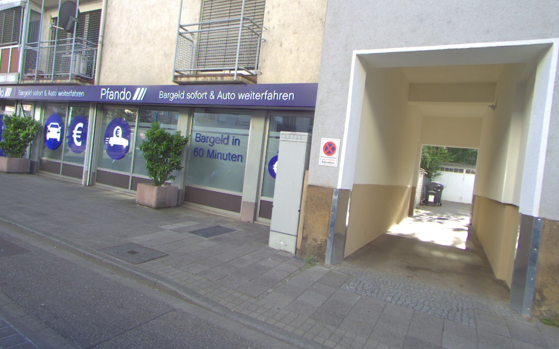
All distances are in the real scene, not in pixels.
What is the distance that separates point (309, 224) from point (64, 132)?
32.4 feet

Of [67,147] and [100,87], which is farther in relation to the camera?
[67,147]

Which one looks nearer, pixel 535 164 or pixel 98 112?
pixel 535 164

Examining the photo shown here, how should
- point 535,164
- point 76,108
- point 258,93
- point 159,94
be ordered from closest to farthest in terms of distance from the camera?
point 535,164
point 258,93
point 159,94
point 76,108

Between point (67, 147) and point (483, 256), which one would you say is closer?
point (483, 256)

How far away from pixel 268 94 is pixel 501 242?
491 cm

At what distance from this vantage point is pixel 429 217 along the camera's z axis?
14.1 metres

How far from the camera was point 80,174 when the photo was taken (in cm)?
1047

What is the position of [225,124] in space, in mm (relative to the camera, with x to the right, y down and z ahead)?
(-1635, -1452, 9944)

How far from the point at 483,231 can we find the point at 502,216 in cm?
322

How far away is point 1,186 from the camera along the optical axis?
855 cm

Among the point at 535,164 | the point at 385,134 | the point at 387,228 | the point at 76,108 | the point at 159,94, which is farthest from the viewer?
the point at 76,108

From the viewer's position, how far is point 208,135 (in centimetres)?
890

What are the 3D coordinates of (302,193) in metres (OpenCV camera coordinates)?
(0.36, 0.29, 5.19)

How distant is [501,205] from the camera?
586cm

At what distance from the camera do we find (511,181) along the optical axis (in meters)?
5.15

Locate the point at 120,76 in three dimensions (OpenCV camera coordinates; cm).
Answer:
(-460, -272, 953)

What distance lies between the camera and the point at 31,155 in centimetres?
1171

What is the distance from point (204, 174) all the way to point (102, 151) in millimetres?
4171

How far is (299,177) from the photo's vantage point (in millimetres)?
5188

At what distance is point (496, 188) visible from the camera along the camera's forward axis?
20.8 feet

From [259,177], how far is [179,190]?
235 centimetres

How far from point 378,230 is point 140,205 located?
564 centimetres
